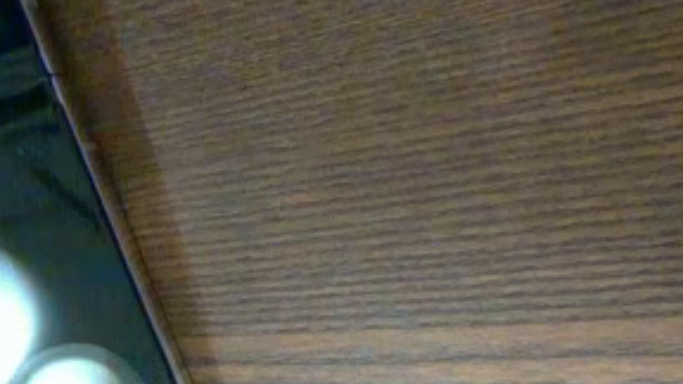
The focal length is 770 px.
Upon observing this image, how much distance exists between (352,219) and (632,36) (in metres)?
0.061

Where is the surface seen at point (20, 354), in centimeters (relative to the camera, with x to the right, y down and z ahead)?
(-6.2, 3.3, 16.8)

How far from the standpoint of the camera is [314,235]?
6.03 inches

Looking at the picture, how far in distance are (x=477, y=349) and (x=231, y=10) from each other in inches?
3.09

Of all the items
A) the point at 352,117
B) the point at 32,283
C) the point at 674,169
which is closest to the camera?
the point at 674,169

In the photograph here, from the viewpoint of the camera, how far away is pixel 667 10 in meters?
0.112

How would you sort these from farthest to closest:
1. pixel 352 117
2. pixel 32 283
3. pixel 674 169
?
pixel 32 283 → pixel 352 117 → pixel 674 169

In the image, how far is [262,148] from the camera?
0.155m

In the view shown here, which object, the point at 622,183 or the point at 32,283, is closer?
the point at 622,183

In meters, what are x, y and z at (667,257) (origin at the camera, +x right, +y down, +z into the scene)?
(0.053, 0.011, 0.119)

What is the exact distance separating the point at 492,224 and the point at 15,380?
102 millimetres

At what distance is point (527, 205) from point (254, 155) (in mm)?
55

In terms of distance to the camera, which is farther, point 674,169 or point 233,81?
point 233,81

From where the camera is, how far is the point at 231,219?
16.2 centimetres

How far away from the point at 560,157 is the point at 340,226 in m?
0.045

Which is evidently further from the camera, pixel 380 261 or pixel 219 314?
pixel 219 314

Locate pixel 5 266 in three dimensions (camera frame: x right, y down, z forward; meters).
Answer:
(-0.064, 0.015, 0.166)

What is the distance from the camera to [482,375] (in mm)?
140

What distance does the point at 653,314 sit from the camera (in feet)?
0.400

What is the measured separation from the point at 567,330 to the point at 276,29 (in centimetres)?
7.7

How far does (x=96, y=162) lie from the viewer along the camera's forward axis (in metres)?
0.167

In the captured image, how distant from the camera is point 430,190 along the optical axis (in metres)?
0.139

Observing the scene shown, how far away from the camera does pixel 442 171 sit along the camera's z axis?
0.137 meters
